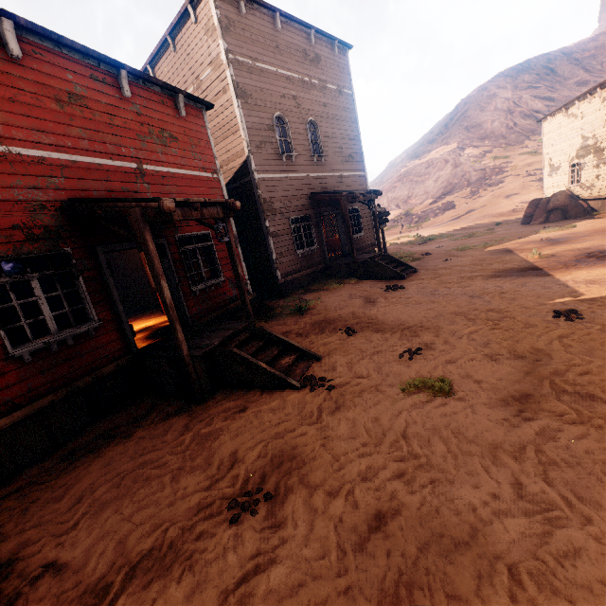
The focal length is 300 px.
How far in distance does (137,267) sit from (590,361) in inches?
542

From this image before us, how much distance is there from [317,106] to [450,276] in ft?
31.9

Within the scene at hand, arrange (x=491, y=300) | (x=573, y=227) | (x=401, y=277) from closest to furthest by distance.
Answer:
(x=491, y=300), (x=401, y=277), (x=573, y=227)

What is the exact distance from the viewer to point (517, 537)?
2.42 metres

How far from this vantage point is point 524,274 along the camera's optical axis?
9414 mm

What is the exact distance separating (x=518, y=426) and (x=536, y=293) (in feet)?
18.1

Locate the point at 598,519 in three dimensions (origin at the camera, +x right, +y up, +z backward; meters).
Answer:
(2.33, -1.70, -2.39)

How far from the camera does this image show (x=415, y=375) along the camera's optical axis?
16.6 feet

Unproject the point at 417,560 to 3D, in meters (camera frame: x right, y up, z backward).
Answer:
(0.91, -2.04, -2.40)

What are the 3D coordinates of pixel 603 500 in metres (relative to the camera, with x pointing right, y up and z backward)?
(2.51, -1.65, -2.53)

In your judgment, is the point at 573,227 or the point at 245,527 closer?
the point at 245,527

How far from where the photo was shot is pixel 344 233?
15172 mm

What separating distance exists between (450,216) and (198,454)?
40.3 meters

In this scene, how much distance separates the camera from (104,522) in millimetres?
3441

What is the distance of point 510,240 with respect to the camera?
15977mm

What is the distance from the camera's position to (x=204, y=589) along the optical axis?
254 cm

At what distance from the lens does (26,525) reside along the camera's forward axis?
364 cm

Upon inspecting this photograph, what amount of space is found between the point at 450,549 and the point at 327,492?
120 cm

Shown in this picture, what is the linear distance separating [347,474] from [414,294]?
7.46 meters

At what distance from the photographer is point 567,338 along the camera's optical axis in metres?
5.13

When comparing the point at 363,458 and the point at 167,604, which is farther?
the point at 363,458

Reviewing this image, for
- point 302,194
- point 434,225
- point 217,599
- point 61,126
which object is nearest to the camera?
point 217,599

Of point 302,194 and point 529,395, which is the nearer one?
point 529,395
